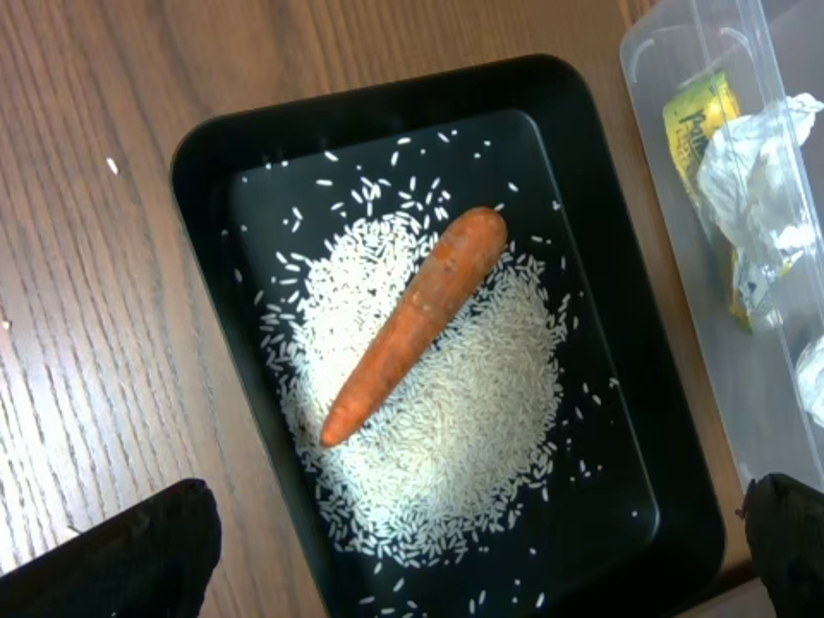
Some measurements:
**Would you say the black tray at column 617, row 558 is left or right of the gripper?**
Right.

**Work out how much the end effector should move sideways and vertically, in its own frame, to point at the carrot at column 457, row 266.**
0.3 inches left, then 0.8 inches down.

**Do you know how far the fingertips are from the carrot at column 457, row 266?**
Approx. 6.4 inches.

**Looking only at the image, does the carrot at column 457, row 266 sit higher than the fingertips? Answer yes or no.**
Yes.

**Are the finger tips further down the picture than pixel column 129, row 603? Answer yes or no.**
No.

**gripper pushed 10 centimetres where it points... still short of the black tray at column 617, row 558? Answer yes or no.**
Yes.

